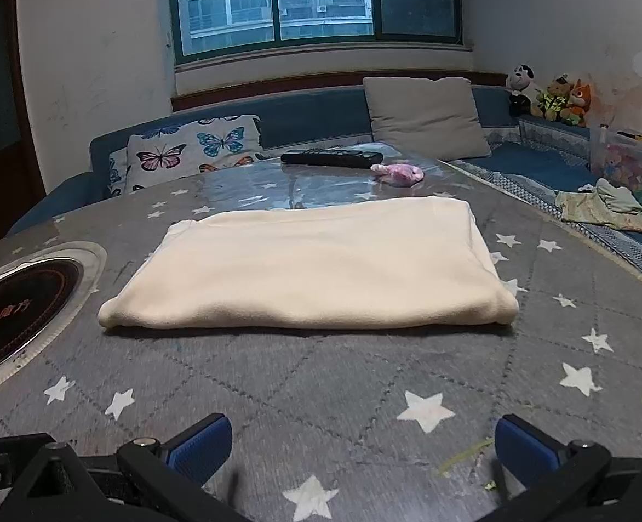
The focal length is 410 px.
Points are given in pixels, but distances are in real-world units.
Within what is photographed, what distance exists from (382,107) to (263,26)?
4.056 feet

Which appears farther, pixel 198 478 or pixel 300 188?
pixel 300 188

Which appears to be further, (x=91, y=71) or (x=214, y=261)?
(x=91, y=71)

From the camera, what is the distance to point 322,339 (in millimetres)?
228

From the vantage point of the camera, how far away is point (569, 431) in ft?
0.473

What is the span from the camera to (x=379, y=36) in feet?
8.569

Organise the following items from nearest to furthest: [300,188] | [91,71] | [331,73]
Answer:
[300,188], [91,71], [331,73]

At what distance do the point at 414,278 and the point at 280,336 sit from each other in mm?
87

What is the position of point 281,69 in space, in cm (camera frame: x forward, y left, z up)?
(238.8, 27.5, 122.8)

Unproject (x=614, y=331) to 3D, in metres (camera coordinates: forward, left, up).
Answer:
(0.199, -0.179, -0.038)

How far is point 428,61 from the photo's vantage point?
2593 mm

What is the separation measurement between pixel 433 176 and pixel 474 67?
2724 millimetres

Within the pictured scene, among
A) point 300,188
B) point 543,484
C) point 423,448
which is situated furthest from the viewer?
point 300,188

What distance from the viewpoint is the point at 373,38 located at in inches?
102.68

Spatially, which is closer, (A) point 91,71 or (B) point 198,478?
(B) point 198,478

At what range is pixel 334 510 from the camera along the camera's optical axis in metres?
0.132

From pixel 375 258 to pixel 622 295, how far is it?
0.595 feet

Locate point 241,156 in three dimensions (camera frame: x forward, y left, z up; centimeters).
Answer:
(161.0, 32.7, 43.1)

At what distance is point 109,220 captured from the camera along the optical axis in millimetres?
519

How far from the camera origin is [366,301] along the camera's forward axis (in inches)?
9.13

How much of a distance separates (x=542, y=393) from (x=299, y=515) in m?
0.127

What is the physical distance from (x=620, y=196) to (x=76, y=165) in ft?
8.133

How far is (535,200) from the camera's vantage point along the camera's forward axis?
1317 millimetres
